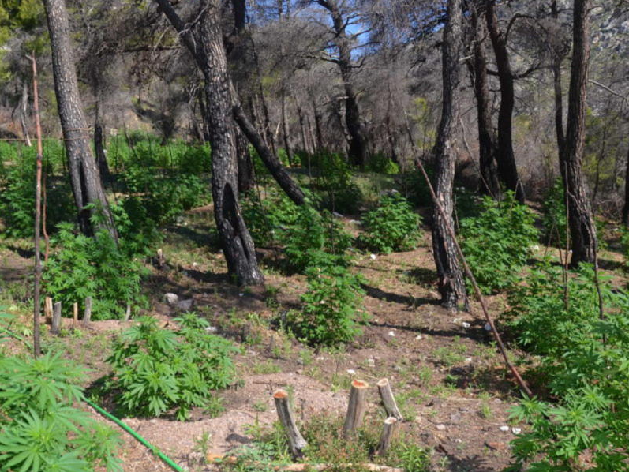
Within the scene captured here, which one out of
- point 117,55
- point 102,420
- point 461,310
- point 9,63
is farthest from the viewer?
point 9,63

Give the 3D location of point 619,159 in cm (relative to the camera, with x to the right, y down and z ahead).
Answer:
(966, -242, 1720)

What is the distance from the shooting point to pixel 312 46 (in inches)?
656

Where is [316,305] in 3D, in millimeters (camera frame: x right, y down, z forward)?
(19, 829, 6457)

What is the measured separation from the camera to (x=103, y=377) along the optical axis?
5022 mm

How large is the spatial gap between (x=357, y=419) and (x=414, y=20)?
835 centimetres

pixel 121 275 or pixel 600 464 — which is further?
pixel 121 275

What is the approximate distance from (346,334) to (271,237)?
436 centimetres

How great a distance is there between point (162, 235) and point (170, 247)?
0.32 metres

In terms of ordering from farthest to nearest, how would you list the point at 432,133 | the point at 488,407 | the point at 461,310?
1. the point at 432,133
2. the point at 461,310
3. the point at 488,407

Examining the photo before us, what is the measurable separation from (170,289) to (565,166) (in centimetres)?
627

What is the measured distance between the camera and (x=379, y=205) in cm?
1360

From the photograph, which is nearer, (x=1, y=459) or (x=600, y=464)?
(x=1, y=459)

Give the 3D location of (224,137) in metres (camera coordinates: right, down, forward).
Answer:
(-1.36, -1.49, 8.23)

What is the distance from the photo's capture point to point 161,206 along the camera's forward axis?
10860 mm

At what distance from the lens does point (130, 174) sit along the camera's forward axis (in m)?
11.5

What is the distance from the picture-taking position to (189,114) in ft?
67.7

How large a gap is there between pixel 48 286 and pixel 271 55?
1107 centimetres

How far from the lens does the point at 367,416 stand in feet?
15.8

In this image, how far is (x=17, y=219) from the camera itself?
9.33 meters

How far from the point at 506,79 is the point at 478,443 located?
33.4ft

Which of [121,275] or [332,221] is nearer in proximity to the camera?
[121,275]

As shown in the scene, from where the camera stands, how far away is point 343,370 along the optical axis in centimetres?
602
